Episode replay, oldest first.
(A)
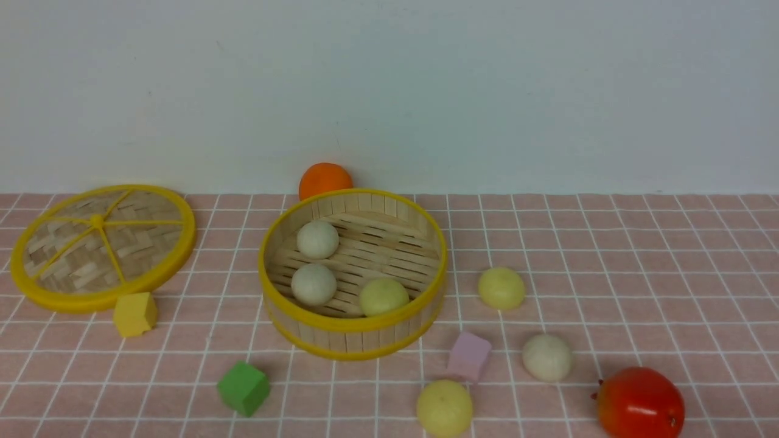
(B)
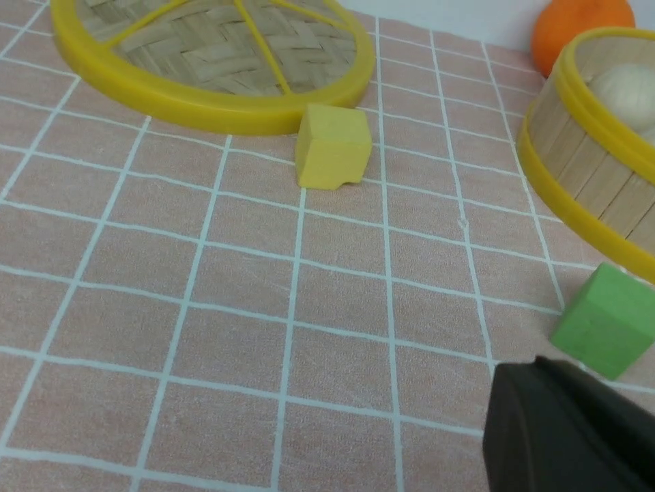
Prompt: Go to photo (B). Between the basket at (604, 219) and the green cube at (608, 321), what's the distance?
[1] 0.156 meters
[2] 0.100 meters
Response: 2

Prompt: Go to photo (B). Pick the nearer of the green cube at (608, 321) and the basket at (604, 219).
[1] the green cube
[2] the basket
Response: 1

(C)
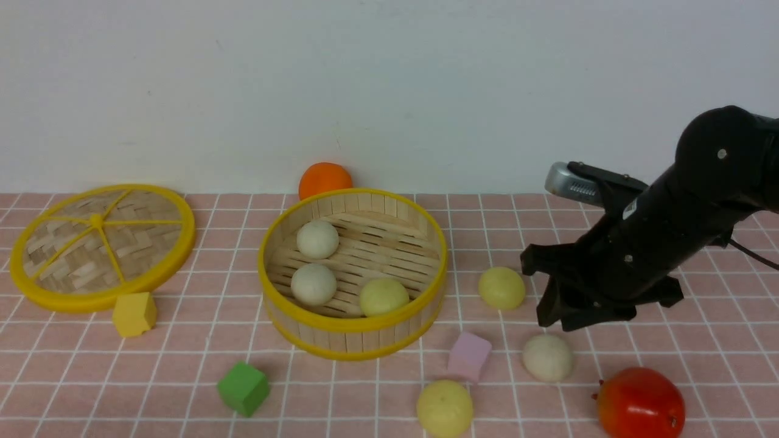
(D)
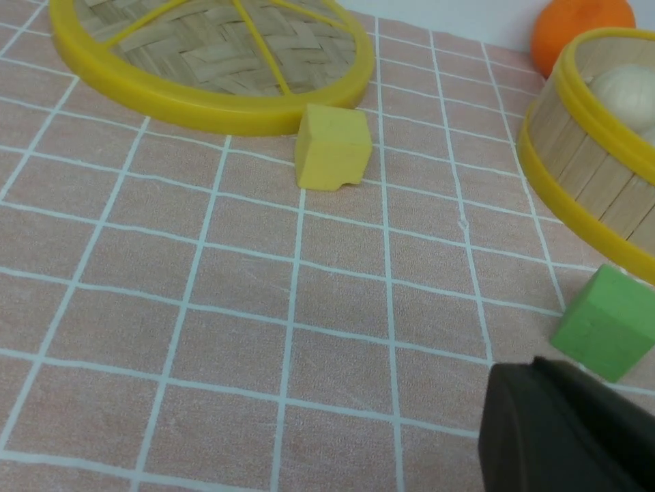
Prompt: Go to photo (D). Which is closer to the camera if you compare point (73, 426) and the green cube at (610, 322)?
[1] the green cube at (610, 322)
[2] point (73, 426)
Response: 2

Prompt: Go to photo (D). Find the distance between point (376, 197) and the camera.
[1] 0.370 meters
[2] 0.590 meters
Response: 1

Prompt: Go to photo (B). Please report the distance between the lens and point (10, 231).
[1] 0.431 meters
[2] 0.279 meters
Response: 2

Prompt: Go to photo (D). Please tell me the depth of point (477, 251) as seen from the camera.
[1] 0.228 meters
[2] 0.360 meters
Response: 2

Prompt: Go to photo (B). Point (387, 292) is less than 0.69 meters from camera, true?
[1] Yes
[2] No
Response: 1

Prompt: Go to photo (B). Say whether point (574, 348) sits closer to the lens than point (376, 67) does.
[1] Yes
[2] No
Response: 1

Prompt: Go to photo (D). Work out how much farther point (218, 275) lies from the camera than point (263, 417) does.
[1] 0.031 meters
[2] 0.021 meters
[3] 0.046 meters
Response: 3

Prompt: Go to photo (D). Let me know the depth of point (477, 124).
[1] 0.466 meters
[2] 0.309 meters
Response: 1

